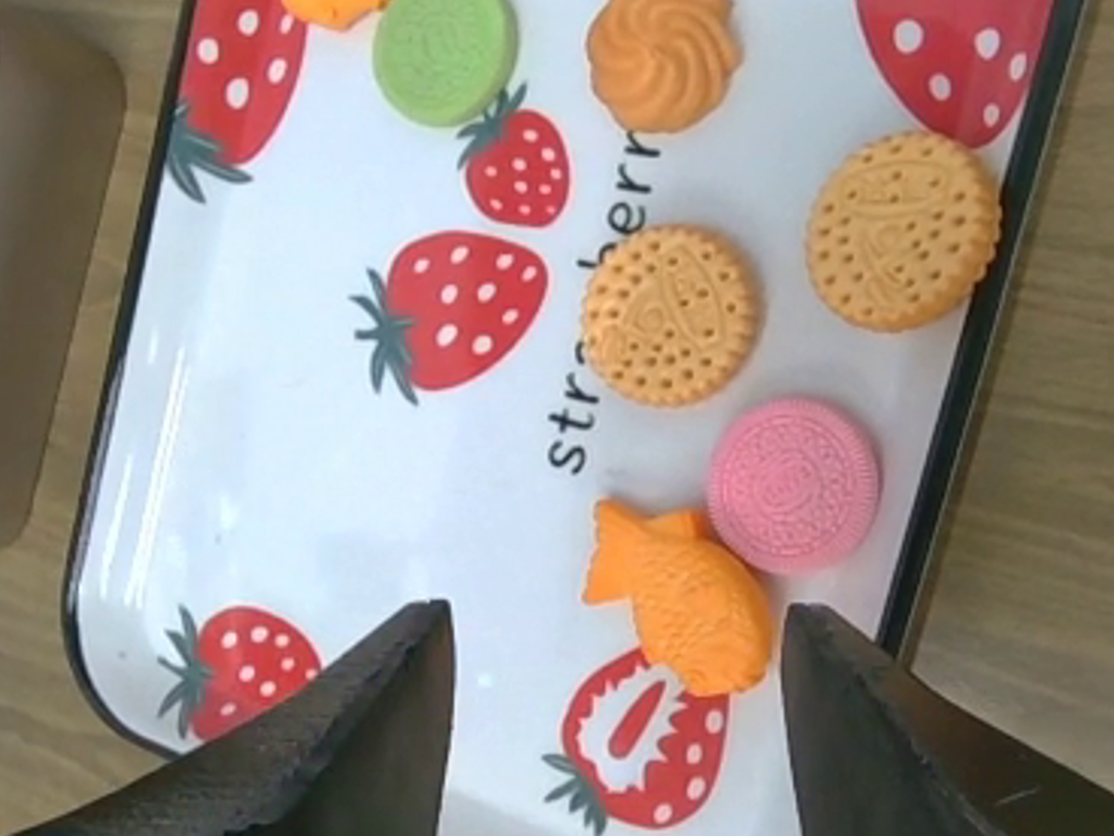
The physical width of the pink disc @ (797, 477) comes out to 4.3 centimeters.
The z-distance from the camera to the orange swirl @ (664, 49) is 30.6 centimeters.
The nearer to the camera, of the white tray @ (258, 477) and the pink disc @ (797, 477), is the pink disc.
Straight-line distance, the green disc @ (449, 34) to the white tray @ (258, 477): 14.5 centimeters.
